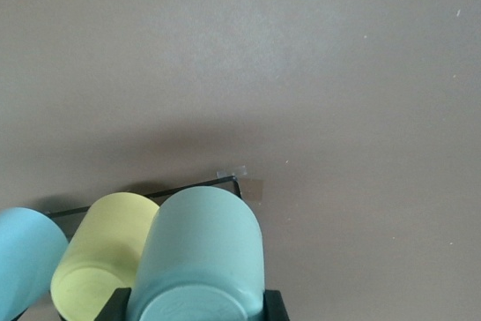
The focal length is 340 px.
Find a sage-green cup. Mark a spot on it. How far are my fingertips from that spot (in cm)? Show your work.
Where the fingertips would meet: at (200, 306), depth: about 16.4 cm
Sage-green cup: at (196, 294), depth: about 13.3 cm
Forward = object depth - fingertip depth = 13.3 - 16.4 = -3.1 cm
Right of the fingertips: about 0.1 cm
Down from the fingertips: about -1.6 cm
Total distance = sqrt(forward^2 + right^2 + down^2) = sqrt((-3.1)^2 + 0.1^2 + (-1.6)^2) = 3.5 cm
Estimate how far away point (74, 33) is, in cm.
31.1
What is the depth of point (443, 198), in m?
0.364
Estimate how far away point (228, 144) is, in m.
0.342
